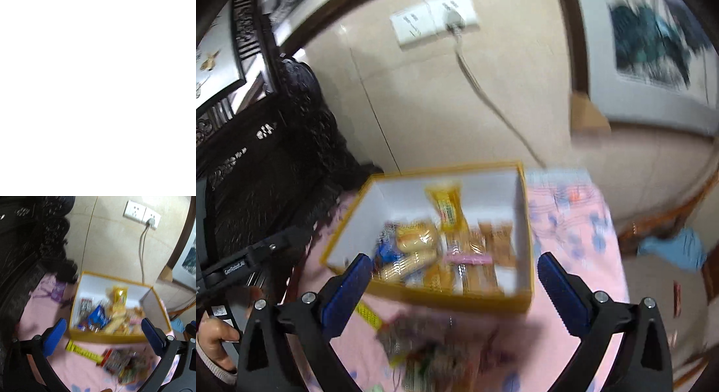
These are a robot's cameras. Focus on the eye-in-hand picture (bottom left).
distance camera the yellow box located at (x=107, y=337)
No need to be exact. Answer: ~0.21 m
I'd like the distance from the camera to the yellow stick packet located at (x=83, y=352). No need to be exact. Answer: ~0.23 m
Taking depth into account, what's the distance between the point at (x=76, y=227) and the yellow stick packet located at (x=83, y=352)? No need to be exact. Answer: ~0.48 m
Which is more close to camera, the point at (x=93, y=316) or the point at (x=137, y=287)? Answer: the point at (x=93, y=316)
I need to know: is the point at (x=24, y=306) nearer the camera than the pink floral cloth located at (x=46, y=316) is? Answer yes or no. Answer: yes
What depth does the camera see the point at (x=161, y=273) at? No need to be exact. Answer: ~0.47 m
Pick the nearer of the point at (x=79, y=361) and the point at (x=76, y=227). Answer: the point at (x=79, y=361)
